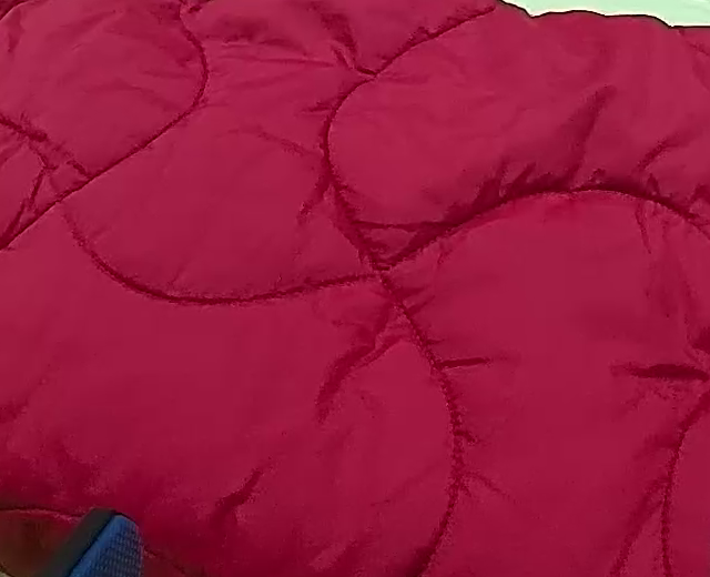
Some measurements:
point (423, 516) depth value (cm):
16
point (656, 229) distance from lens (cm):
21
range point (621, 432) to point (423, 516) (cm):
6
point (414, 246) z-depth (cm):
22
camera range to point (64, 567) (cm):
9
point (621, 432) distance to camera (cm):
17
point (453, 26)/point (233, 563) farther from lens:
point (453, 26)
